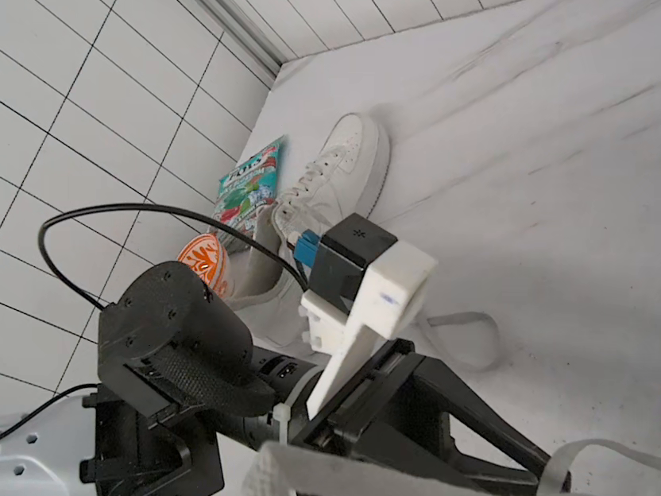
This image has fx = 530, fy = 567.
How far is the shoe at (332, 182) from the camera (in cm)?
59.2
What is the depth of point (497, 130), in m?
0.535
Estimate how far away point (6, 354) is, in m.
0.748
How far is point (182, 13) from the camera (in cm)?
85.6
